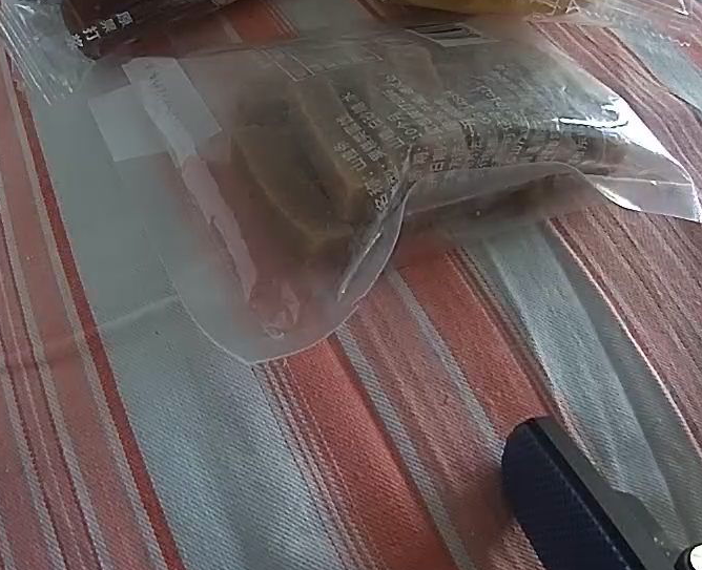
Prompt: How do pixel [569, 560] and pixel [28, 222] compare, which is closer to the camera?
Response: pixel [569, 560]

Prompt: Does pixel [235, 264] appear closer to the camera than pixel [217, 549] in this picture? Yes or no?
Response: No

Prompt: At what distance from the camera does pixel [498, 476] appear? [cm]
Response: 11.7

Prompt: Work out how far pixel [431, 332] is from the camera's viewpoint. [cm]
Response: 13.2

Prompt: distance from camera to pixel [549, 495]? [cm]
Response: 9.9

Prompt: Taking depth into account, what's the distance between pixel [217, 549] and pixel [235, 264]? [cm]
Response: 5.9

